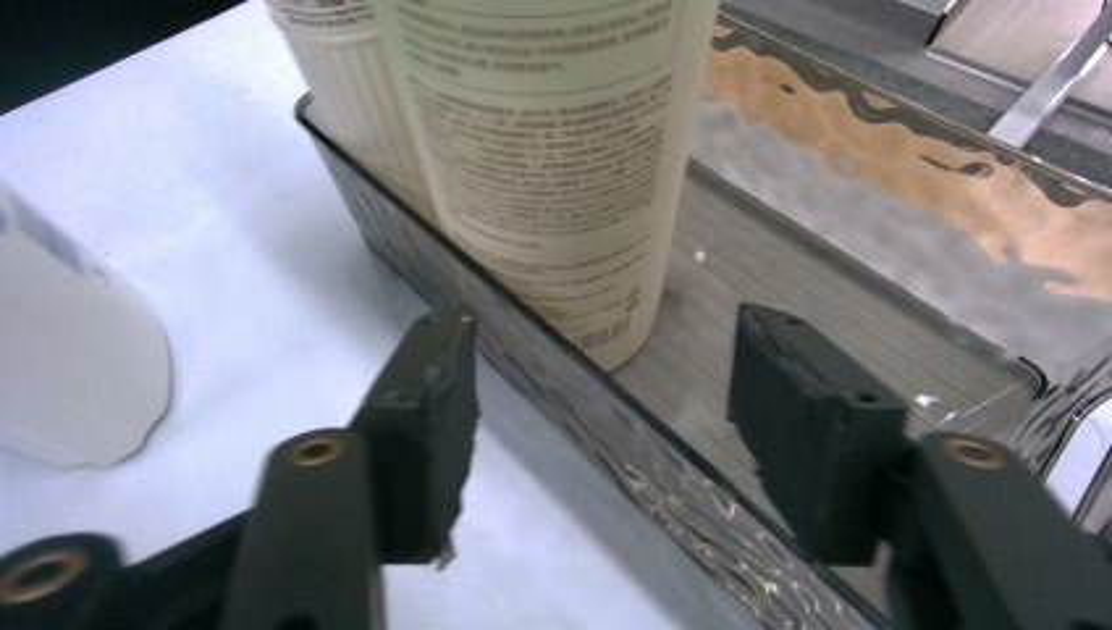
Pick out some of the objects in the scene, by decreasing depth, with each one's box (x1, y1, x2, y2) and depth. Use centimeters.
- white plastic container: [0, 186, 170, 465], 18.9 cm
- white plastic container: [268, 0, 433, 220], 15.7 cm
- metal tray: [296, 21, 1083, 627], 13.6 cm
- white plastic container: [378, 0, 719, 370], 11.9 cm

